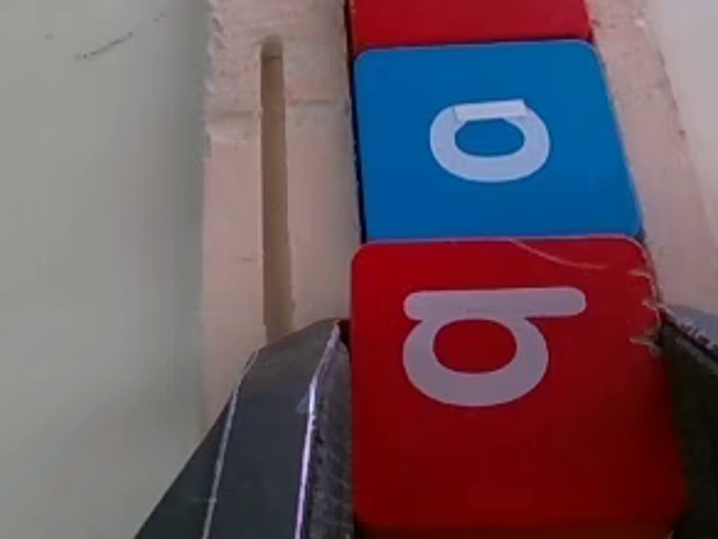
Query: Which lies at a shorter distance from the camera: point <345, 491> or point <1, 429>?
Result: point <345, 491>
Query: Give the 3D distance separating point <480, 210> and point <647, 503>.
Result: 0.039 meters
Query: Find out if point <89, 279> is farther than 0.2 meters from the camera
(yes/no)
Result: no
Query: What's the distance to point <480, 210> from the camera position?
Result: 0.109 meters
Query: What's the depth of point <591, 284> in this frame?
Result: 0.098 meters
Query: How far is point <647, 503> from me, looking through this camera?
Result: 0.084 meters
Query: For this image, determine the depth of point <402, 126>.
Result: 0.119 meters
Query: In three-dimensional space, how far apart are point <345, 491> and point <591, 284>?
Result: 0.034 meters
